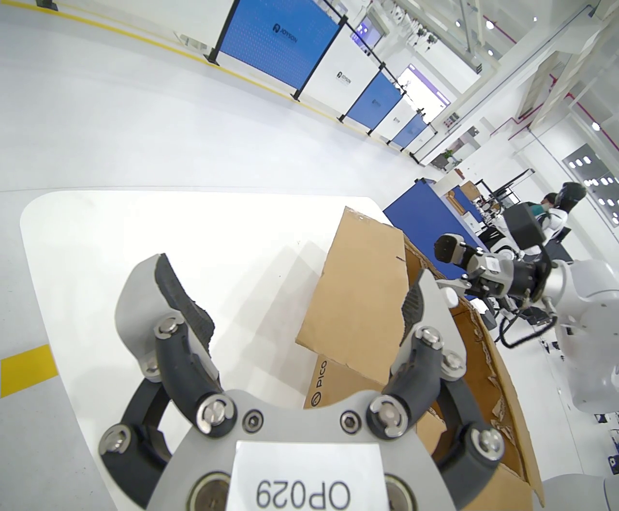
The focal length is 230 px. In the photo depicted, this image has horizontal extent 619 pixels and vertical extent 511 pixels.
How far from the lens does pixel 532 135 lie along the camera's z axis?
512.4cm

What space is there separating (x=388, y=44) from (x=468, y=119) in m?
2.439

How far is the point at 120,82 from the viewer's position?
4.470ft

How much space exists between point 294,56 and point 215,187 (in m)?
2.516

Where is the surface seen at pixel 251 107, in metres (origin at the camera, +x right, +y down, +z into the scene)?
(-0.493, -1.543, 2.304)

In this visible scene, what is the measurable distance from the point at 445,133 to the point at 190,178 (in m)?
6.422

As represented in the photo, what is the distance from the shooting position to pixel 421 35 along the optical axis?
4771mm

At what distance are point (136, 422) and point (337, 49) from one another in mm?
4091

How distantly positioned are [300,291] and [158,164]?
1247 millimetres

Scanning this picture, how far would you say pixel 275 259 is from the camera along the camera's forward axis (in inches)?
16.54

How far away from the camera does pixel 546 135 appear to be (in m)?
5.008

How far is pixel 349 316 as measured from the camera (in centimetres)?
19.9

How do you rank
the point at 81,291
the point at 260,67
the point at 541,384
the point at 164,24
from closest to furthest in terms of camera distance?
the point at 81,291 → the point at 164,24 → the point at 260,67 → the point at 541,384

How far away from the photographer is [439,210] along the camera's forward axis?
109.0 centimetres

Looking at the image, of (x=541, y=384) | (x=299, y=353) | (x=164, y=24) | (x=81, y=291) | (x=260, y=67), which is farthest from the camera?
(x=541, y=384)

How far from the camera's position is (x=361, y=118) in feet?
14.591

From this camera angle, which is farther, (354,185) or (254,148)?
(354,185)

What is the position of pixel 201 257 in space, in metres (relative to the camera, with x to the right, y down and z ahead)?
(-0.141, -0.004, 0.330)

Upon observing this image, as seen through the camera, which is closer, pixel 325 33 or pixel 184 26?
pixel 184 26

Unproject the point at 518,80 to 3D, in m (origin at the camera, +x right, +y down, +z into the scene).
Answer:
(4.516, -3.707, 4.292)

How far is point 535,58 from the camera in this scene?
385.5 cm

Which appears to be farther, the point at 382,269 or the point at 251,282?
the point at 251,282

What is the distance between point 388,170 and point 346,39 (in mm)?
2119
